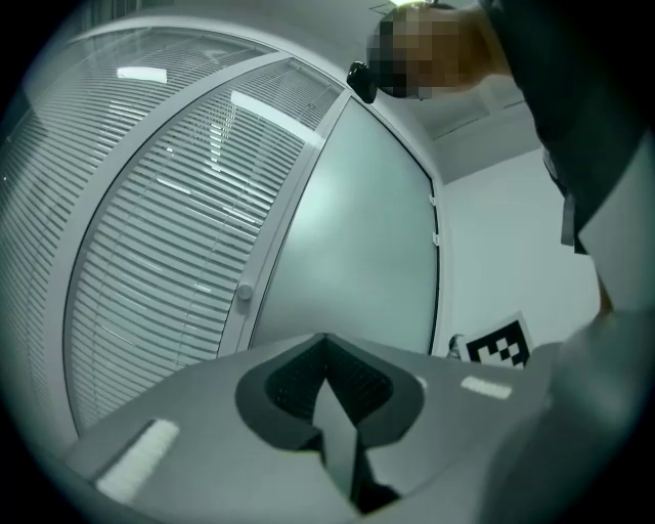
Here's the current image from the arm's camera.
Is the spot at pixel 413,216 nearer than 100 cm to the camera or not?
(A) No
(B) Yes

(B) Yes

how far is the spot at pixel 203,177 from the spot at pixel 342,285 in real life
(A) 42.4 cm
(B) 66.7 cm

(A) 42.4 cm

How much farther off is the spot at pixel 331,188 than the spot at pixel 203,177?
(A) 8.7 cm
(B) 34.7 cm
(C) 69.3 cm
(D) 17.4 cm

(D) 17.4 cm

